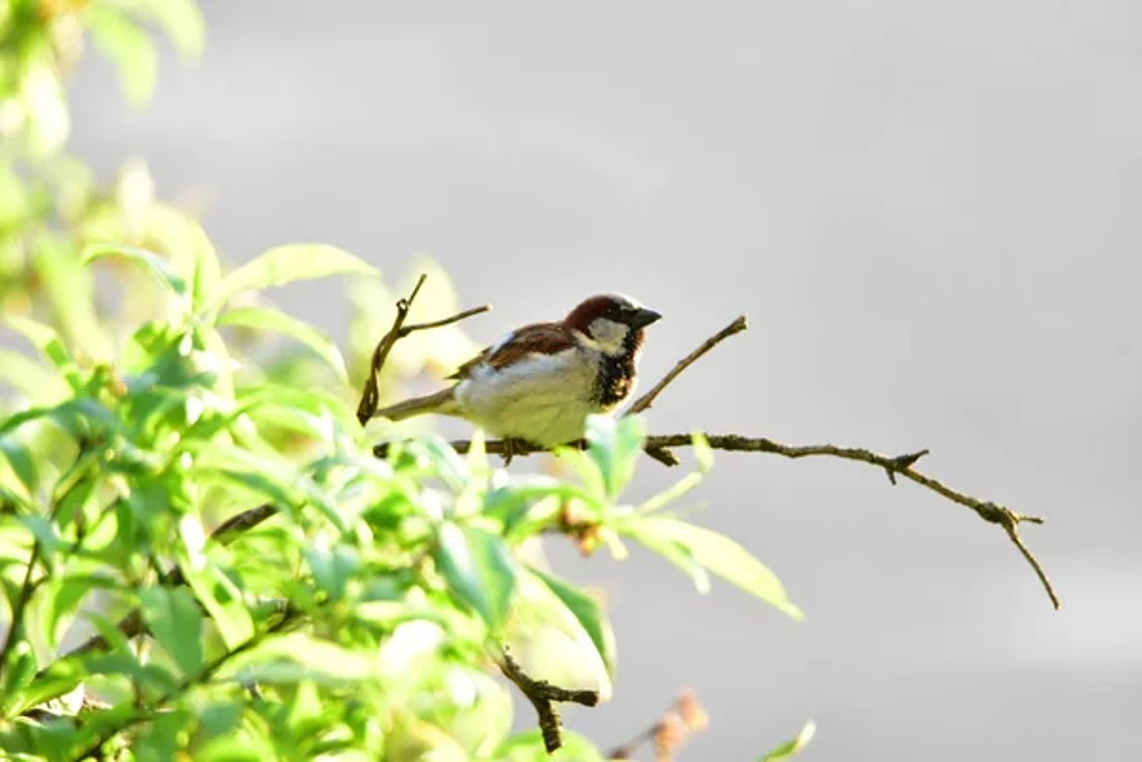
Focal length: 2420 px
how long is the thing, the green leaf at pixel column 712, row 557
In inches, please.

3.3

